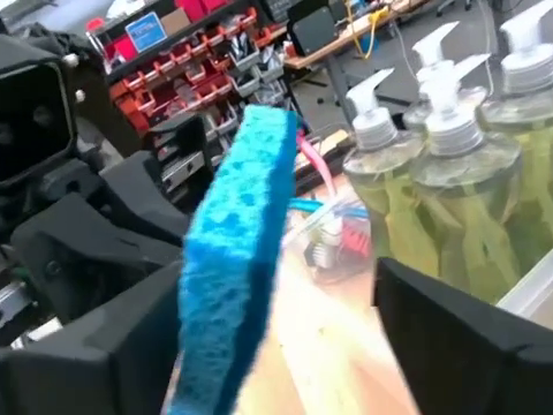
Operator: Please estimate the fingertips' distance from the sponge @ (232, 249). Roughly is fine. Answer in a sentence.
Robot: I estimate 5 cm.
